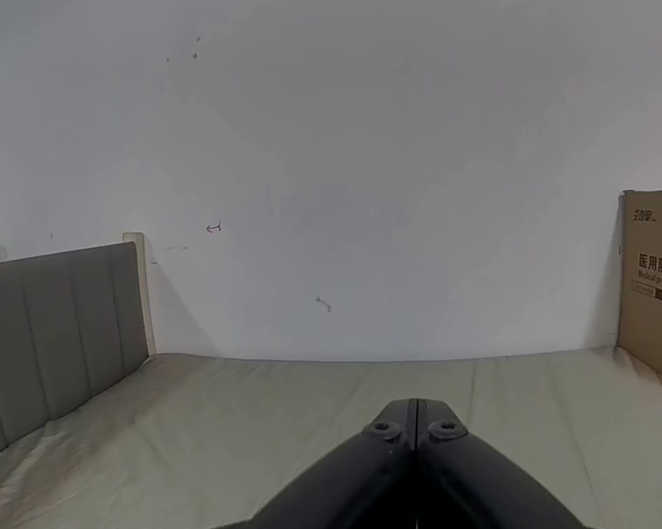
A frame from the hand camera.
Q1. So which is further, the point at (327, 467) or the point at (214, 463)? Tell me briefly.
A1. That's the point at (214, 463).

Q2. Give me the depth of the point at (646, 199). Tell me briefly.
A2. Roughly 33.6 in.

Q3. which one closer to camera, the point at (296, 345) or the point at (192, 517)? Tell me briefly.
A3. The point at (192, 517) is nearer.

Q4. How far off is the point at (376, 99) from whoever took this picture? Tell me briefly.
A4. The depth is 41.8 in.

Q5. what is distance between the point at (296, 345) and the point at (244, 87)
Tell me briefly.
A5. Close to 31.1 in.

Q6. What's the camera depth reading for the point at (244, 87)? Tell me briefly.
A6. About 44.0 in.

